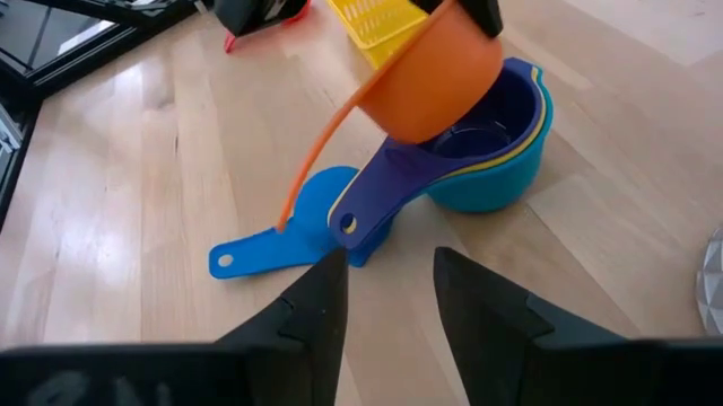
**gripper has to go left to reach the dark blue cup at pixel (480, 130)? Write 1 for yes and 0 for no.**
0

**from the fingertips, is the light blue cup at pixel (497, 181) under 10 inches away
Write 1 for yes and 0 for no.**
1

**If we only count the gripper's forward direction, how far is the dark blue cup at pixel (480, 130) from the fingertips?**
That'd be 6 inches.

